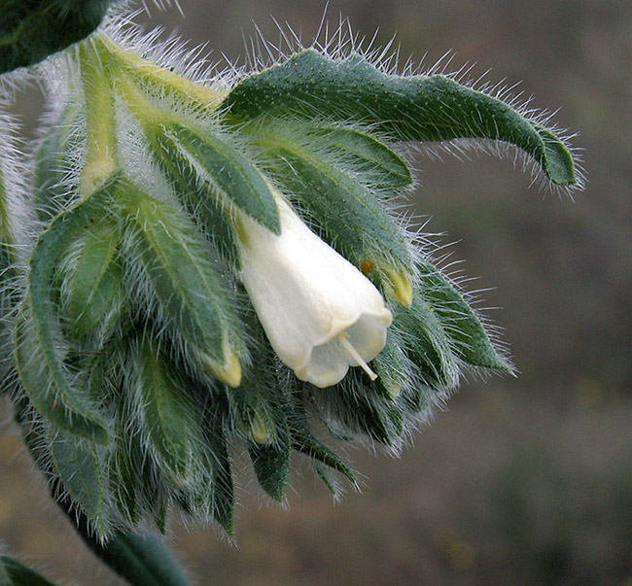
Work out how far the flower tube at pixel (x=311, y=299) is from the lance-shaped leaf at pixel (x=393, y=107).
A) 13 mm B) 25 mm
B) 25 mm
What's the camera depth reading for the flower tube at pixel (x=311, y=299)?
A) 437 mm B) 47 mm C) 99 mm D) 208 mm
C) 99 mm
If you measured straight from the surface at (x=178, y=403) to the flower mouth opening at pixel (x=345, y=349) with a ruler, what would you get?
16 mm
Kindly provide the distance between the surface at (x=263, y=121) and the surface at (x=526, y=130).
23 mm
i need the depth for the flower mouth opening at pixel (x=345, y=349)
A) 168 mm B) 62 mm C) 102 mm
C) 102 mm
